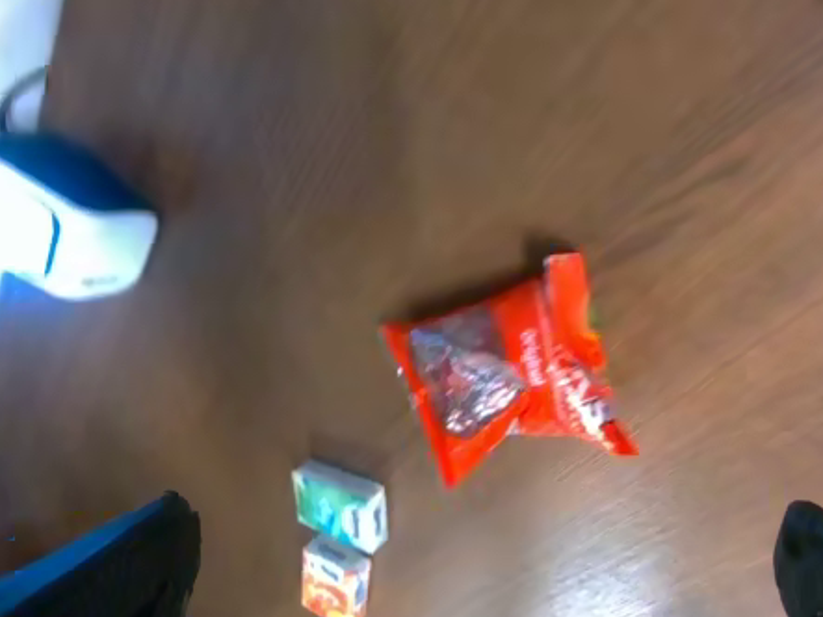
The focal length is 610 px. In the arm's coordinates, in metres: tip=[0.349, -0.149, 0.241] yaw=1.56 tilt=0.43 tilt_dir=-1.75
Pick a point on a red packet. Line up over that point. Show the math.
Red packet: at (500, 363)
Going straight down, the gripper lands at: (688, 221)
Offset right in the picture ≈ -0.090 m
Offset up in the picture ≈ -0.084 m
Picture right, in the arm's axes = (cos(yaw), sin(yaw)) = (cos(1.56), sin(1.56)) = (0.011, 1.000)
Picture up, in the arm's axes = (-sin(yaw), cos(yaw)) = (-1.000, 0.011)
Move = offset right · picture right + offset up · picture up = -0.090 · (0.011, 1.000) + (-0.084) · (-1.000, 0.011) = (0.083, -0.091) m
New position = tip + move = (0.349, -0.149) + (0.083, -0.091) = (0.432, -0.240) m
Length of the move = √(0.083² + (-0.091)²) = 0.123 m
Lined up before the move (within 0.02 m)? 0.123 ≥ 0.02, so no
